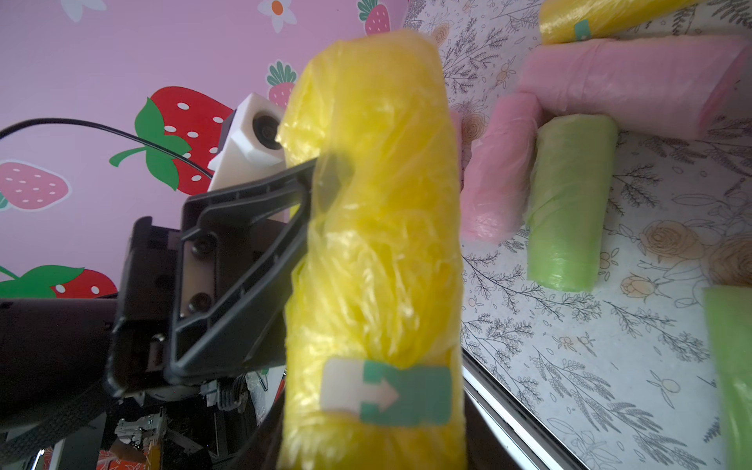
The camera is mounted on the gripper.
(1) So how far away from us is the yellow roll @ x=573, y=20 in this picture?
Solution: ~23.7 centimeters
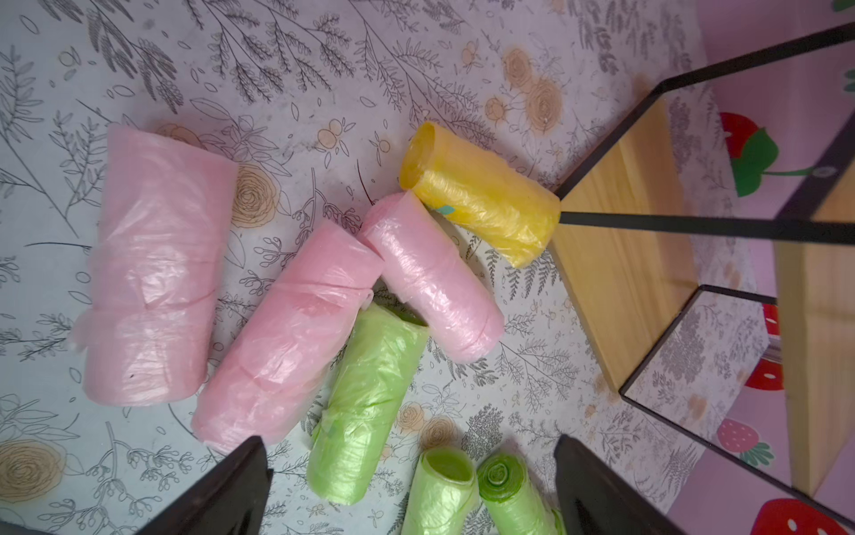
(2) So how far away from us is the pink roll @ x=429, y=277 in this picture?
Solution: ~21.4 centimeters
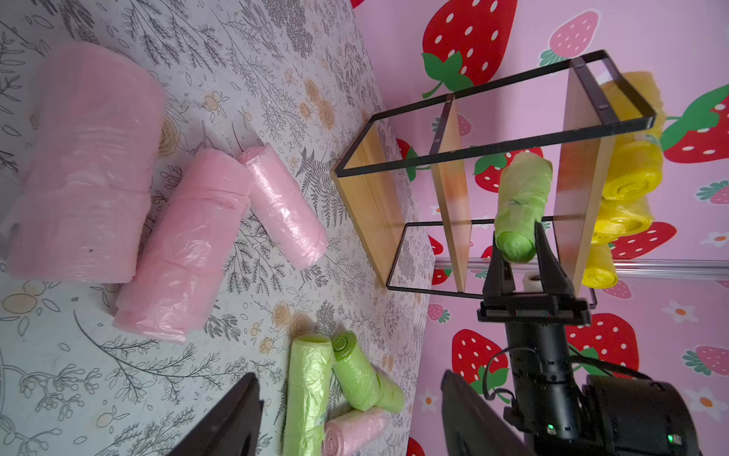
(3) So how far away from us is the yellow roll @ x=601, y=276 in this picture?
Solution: ~38.3 centimeters
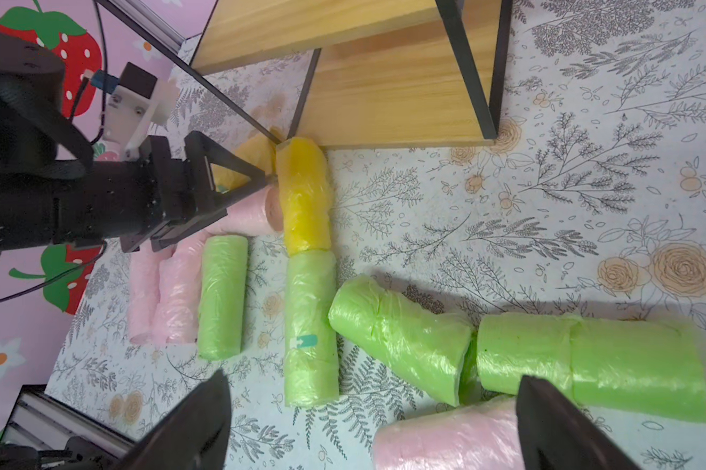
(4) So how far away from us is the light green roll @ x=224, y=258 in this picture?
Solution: ~45.1 centimeters
